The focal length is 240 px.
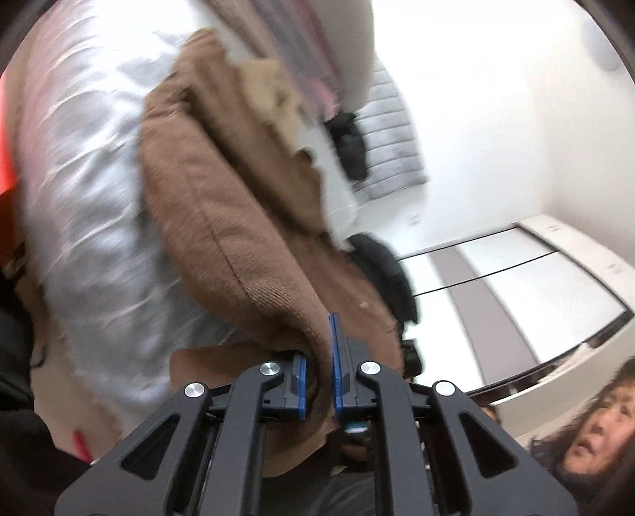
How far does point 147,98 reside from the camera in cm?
14.7

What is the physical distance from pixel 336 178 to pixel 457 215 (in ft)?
5.10

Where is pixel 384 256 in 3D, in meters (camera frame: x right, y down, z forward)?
(0.256, -0.016, 0.885)

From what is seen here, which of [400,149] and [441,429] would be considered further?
[400,149]

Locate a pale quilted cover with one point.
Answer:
[79,199]

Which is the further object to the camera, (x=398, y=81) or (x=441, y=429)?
(x=398, y=81)

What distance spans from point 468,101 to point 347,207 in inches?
68.65

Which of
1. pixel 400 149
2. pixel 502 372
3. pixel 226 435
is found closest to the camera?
pixel 226 435

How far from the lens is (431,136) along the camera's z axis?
1.82m

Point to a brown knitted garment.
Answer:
[222, 222]

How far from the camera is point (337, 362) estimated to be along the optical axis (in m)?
0.08

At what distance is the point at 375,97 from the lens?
1693 mm

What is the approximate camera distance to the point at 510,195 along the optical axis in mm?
1805

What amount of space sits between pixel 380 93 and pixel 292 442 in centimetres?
225.9

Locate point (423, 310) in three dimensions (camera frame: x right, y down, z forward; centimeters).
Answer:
(70.7, 32.6, 148.0)

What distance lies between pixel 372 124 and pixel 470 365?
1.89 m

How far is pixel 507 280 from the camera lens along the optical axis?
4.203 ft

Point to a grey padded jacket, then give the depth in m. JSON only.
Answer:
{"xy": [389, 139], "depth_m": 1.849}

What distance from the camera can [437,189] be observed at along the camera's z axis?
79.57 inches

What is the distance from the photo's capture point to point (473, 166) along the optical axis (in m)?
1.82
